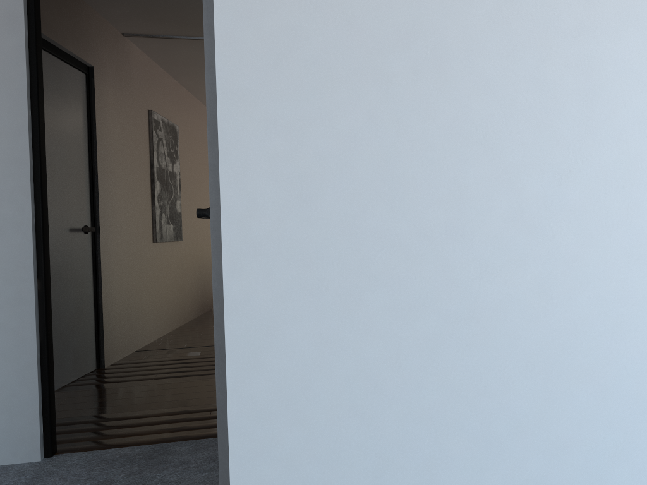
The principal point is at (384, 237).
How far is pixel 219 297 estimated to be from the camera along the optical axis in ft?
5.15

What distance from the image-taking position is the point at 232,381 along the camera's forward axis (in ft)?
3.25

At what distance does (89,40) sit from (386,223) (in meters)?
3.68

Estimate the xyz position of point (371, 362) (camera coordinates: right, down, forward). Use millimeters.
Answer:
(-25, 227, 1005)

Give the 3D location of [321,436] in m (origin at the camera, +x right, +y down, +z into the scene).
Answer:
(-0.11, 0.36, 1.00)

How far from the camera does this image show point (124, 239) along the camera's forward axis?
4.27 m

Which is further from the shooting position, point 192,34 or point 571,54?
point 192,34

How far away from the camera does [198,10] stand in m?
3.95

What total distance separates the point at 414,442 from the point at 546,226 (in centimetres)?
46

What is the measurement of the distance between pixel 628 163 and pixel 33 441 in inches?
96.2

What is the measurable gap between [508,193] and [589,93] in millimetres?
240

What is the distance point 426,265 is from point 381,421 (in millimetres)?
294

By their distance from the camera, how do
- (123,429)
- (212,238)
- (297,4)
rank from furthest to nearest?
(123,429)
(212,238)
(297,4)

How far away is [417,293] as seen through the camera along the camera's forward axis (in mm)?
1011

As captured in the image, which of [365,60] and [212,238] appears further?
[212,238]

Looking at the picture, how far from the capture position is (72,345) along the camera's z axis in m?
3.52

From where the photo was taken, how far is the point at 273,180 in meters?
0.99

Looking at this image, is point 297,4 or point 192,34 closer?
point 297,4

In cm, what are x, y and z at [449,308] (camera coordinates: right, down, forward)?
(12, 13, 101)

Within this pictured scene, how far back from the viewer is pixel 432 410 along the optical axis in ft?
3.33

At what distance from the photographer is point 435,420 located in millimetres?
1014

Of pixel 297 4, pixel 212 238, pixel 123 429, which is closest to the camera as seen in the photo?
pixel 297 4

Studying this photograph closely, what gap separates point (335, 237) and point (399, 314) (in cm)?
18
